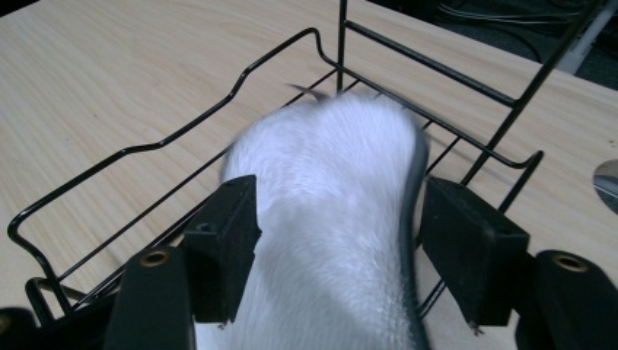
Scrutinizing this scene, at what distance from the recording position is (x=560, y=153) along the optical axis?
7.97 inches

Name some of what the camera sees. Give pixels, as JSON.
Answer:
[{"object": "white fluffy slipper", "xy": [328, 219]}]

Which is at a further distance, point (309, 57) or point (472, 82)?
point (309, 57)

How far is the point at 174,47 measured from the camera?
0.953ft

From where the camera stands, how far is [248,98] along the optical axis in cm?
24.7

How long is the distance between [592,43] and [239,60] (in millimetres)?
1434

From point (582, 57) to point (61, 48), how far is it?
1.482 meters

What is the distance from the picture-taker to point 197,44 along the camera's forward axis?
0.953ft

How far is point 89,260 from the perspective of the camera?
0.592ft

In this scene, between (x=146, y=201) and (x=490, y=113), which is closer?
(x=146, y=201)

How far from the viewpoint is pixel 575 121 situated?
0.217 m

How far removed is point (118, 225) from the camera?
192 mm

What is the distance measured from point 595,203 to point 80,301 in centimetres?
29.0

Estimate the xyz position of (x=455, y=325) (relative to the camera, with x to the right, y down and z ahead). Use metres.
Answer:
(0.071, 0.073, 0.151)

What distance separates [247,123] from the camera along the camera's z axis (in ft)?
0.766

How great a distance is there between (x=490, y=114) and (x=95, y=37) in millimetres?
360

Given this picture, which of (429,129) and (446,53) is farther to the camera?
(446,53)

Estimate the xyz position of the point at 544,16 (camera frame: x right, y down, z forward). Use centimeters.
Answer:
(106.0, -71.0, 141.3)
